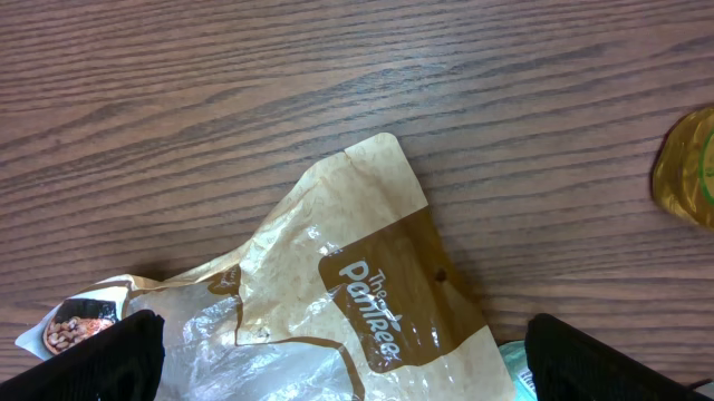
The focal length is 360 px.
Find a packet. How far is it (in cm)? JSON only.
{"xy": [683, 174], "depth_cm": 16.7}
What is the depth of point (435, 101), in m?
0.19
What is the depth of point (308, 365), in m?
0.18
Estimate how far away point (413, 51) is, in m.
0.19
